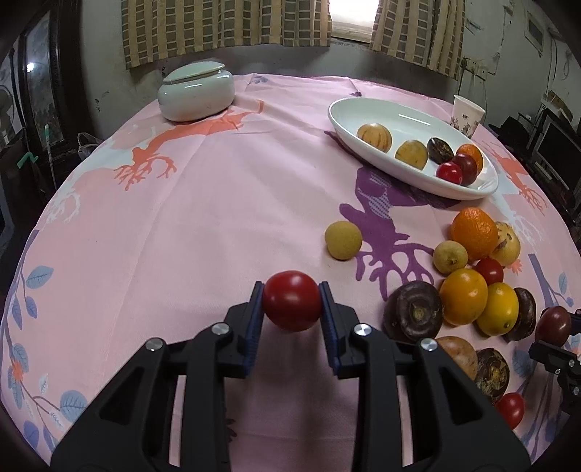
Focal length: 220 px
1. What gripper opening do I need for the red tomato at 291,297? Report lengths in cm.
Approximately 2.9 cm.
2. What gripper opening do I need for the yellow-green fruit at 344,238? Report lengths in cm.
Approximately 2.5 cm.
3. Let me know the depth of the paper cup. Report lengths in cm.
Its depth is about 29.6 cm.
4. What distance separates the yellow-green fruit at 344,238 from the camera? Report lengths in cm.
Depth: 14.4 cm.
